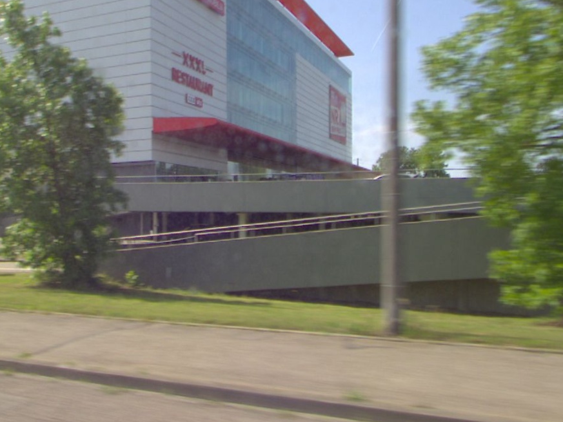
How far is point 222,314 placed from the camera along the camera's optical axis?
30.2 ft

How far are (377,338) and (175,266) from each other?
976cm

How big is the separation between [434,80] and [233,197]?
17160mm

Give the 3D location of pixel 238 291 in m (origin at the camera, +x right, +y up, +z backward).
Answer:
(-1.18, -2.06, -16.83)

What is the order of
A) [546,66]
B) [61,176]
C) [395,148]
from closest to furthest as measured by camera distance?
[395,148], [546,66], [61,176]

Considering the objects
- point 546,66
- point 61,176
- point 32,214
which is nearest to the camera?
point 546,66

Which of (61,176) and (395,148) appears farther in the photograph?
(61,176)

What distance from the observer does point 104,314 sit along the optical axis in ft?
29.9

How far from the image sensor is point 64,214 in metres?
14.8

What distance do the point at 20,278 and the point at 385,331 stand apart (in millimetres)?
11915

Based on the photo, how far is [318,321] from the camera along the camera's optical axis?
8595mm

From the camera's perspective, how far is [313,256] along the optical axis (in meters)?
15.4

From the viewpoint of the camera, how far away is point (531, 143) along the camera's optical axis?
490 inches

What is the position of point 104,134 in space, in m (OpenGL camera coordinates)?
(-4.29, 1.80, -14.99)

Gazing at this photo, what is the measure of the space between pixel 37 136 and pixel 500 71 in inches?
404

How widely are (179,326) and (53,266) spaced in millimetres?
8043

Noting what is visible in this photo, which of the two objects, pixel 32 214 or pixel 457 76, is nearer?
pixel 457 76

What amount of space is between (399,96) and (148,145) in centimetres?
4398

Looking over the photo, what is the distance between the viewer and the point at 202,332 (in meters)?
7.95

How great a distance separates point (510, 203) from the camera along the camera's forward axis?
1138 cm

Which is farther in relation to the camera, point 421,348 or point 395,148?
point 395,148

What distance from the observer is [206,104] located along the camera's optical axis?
2362 inches

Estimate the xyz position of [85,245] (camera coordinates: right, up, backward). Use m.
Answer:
(-4.75, -0.78, -14.80)
